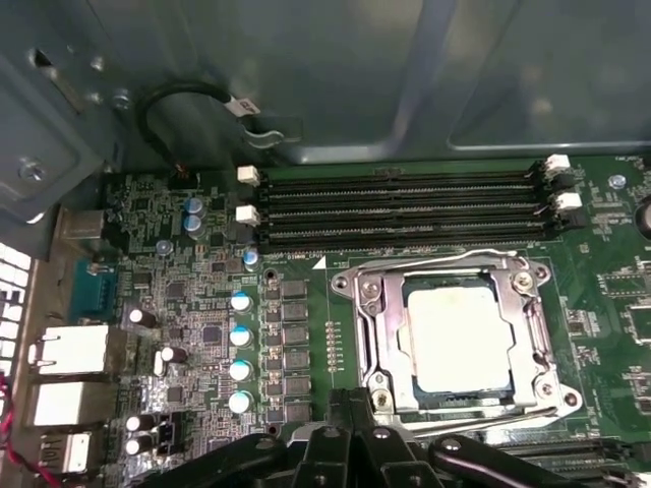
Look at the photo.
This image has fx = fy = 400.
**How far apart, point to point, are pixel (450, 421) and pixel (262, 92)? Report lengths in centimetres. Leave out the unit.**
15.7

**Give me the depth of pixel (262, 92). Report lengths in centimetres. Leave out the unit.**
16.4

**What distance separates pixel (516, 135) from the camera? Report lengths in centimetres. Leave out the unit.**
19.8

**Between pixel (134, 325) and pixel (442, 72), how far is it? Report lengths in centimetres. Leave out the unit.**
16.8

